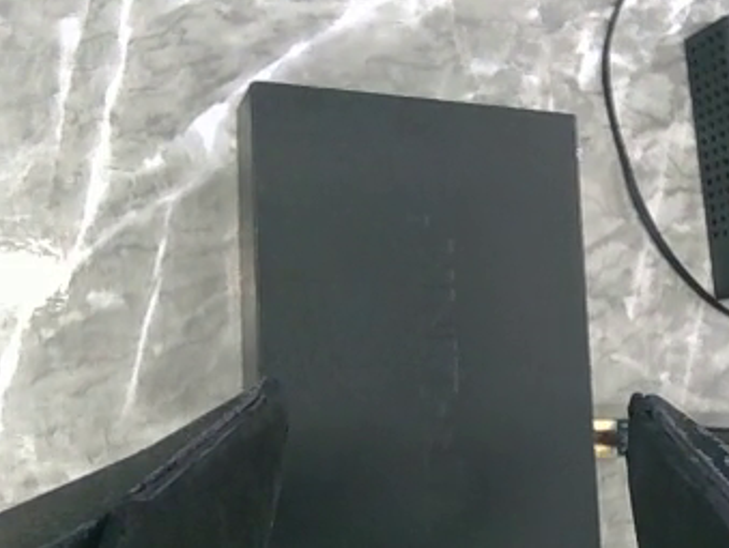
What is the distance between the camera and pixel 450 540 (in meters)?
0.227

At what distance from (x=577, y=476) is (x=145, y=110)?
6.35 inches

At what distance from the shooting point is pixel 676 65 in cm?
30.3

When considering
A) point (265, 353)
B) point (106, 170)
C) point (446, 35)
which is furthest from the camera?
point (446, 35)

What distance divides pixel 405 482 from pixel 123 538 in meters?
0.145

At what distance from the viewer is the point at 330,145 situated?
233mm

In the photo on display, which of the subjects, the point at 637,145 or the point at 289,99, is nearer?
the point at 289,99

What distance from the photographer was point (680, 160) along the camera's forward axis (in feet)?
0.979

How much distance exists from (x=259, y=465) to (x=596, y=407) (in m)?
0.165

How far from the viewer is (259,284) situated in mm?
222

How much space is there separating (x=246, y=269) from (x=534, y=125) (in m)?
0.095

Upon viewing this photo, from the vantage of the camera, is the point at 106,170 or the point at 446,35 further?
the point at 446,35

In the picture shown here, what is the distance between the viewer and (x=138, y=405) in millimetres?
234

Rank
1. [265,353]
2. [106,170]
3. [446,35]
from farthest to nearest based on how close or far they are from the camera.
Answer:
[446,35] → [106,170] → [265,353]

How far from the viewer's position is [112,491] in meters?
0.099

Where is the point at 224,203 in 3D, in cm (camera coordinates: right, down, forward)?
(-3.9, -2.0, 24.8)

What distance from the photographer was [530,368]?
241 mm

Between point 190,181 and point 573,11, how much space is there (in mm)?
146

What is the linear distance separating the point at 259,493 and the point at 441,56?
0.178 m

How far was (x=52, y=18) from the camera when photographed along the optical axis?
24.2 centimetres

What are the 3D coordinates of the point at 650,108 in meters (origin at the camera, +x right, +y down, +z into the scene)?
(0.104, -0.061, 0.298)

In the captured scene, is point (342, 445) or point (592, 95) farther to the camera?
point (592, 95)

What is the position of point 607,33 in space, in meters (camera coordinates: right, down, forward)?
(0.087, -0.086, 0.295)
